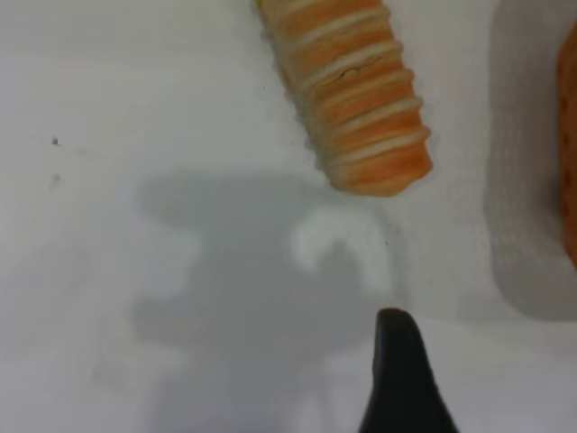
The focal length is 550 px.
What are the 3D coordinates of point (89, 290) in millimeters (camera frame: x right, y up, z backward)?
(-107, -36, -291)

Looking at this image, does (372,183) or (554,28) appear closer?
(372,183)

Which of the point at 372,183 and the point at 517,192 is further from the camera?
the point at 517,192

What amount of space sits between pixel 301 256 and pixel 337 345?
5.3 cm

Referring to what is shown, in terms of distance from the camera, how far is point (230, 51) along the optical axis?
0.31 m

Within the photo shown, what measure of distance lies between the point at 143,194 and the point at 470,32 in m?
0.21

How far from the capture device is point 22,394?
0.28 m

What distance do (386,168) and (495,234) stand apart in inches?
3.79

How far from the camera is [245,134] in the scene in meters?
0.31

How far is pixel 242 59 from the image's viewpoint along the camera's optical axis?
12.09 inches

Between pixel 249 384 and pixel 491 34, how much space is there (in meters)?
0.24

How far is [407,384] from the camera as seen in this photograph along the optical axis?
94 mm

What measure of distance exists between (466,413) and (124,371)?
189mm

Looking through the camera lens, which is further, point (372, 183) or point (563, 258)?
point (563, 258)

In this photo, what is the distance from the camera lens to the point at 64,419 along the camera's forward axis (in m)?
0.28

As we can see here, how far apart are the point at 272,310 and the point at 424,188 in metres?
0.11

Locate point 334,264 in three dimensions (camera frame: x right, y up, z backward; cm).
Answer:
(2.2, -2.4, -30.9)

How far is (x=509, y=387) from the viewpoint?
0.32 m

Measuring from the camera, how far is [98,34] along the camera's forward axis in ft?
0.97

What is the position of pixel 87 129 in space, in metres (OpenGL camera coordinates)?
(-0.110, 0.049, -0.294)

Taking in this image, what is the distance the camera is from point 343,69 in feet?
0.85
